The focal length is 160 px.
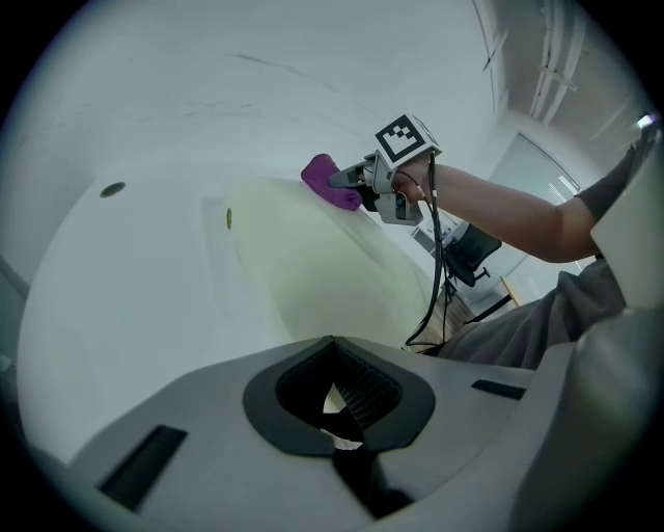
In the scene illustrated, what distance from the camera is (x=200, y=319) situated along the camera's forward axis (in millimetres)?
131

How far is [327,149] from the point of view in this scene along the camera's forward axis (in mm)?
534

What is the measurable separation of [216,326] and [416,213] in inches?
12.47

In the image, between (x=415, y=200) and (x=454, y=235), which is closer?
(x=415, y=200)

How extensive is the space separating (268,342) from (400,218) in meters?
0.25

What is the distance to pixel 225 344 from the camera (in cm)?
12.8

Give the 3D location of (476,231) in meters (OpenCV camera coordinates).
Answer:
(2.040, -0.470, 1.740)

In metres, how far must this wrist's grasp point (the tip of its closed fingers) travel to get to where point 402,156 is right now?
0.22

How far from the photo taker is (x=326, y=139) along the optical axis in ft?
1.64

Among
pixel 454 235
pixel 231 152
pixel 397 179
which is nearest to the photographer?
pixel 397 179

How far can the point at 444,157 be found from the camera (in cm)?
103.5

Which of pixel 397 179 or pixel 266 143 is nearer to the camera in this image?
pixel 397 179

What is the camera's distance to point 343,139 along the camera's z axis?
1.758 ft

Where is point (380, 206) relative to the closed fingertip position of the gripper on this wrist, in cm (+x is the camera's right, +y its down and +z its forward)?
(7.1, -15.1, 13.8)

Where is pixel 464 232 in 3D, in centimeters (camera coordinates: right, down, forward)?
(200.7, -49.1, 196.1)

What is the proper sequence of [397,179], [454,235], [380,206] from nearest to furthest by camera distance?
[397,179], [380,206], [454,235]

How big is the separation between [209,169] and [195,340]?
1.408ft

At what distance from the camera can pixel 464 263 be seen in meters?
1.90

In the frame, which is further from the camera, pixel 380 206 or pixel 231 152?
pixel 231 152

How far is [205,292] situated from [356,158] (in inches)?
29.97

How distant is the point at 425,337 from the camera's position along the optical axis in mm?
1433

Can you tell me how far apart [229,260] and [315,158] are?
0.855 ft

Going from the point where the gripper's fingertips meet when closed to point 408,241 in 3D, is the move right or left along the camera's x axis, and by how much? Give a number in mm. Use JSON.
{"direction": "right", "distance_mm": 235}

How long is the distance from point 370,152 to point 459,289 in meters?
2.65

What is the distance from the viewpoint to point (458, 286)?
7.212 ft

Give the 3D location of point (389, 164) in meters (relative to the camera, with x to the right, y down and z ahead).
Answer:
(0.079, -0.138, 0.189)
